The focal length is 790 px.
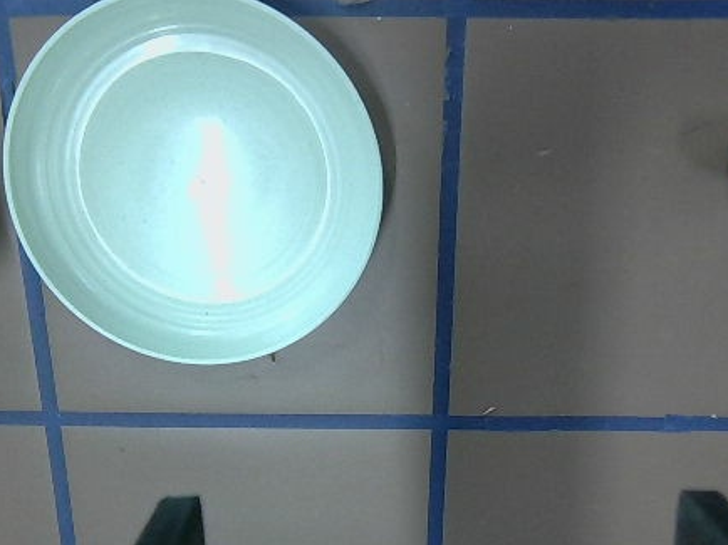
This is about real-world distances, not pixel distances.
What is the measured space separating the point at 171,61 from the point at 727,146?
298 millimetres

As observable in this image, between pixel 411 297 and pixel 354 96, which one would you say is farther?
pixel 411 297

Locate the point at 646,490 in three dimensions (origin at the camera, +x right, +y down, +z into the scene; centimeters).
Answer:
(17.8, 13.7, 48.2)

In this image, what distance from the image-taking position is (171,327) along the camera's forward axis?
1.461 feet

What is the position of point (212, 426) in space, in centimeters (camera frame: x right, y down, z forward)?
(-9.3, 9.5, 47.9)

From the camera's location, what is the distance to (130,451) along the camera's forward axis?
0.485 meters

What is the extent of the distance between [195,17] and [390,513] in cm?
31.2

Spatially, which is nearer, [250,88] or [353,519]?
[250,88]

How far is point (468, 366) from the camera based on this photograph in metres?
0.463

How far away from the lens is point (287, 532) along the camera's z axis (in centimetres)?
49.8

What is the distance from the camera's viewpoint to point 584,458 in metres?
0.478

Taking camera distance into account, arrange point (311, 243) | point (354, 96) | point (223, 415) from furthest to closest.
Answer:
point (223, 415) → point (311, 243) → point (354, 96)

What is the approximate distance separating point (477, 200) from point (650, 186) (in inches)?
3.73

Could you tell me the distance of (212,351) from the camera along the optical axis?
44.2 centimetres

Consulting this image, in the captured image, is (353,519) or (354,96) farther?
(353,519)

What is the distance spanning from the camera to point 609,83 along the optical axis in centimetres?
41.7

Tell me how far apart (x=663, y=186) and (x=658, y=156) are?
0.017 metres

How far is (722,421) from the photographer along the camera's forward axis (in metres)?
0.468

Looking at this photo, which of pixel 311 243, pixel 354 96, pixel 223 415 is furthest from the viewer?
pixel 223 415

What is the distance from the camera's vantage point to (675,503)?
0.494 m

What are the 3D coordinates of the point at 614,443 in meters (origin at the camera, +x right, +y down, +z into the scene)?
(0.154, 0.105, 0.474)

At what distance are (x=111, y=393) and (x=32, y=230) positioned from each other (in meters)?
0.110

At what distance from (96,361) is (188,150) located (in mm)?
141
